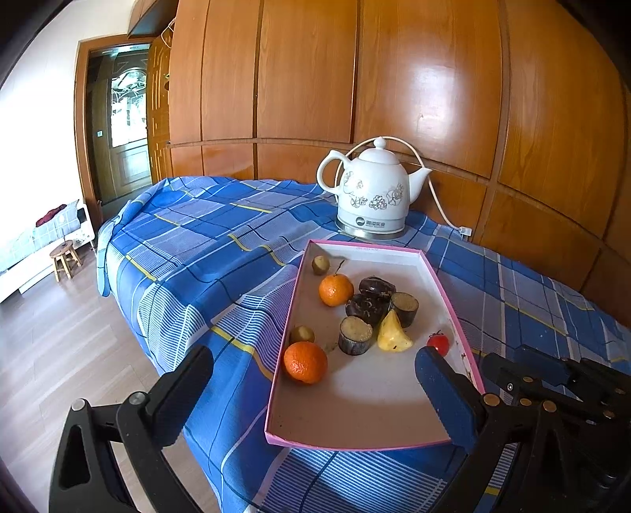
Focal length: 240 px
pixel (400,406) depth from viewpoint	184 mm.
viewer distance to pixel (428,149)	486 mm.
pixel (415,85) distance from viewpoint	413 mm.
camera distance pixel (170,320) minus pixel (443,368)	178 mm.
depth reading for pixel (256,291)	313 mm.
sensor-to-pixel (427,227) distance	544 mm.
